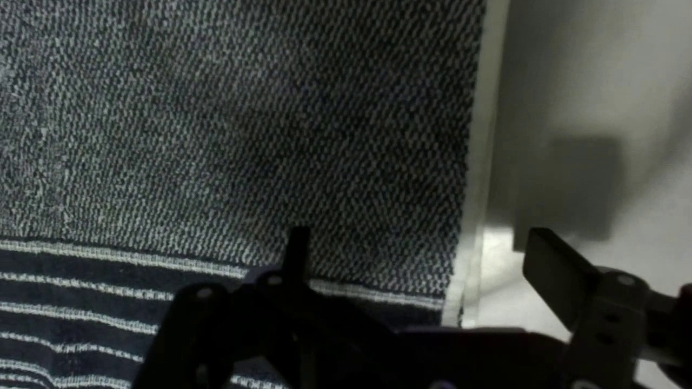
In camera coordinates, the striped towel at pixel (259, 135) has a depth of 6.9in.
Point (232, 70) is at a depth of 6.8in.
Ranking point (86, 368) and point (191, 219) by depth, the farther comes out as point (86, 368).
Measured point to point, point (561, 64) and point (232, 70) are 5.3in apart.
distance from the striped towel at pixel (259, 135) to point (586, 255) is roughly 6.0in
